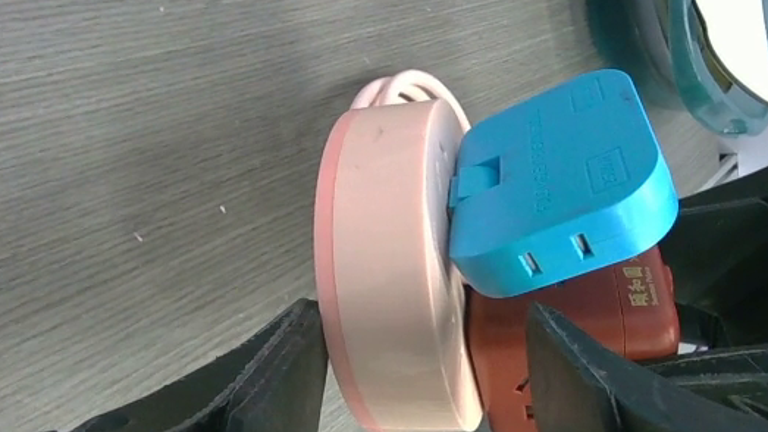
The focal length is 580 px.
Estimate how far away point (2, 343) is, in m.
0.184
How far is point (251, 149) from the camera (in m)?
0.243
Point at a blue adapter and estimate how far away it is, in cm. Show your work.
Location: (563, 193)
Opposite edges: (451, 231), (657, 145)
Span in pixels = sqrt((657 - 451)^2 + (231 - 145)^2) = 223 px
Actual span ≈ 5.2 cm
Depth = focal length * actual span / span in pixels = 580 * 5.2 / 223 = 13.5 cm
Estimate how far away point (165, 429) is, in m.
0.068
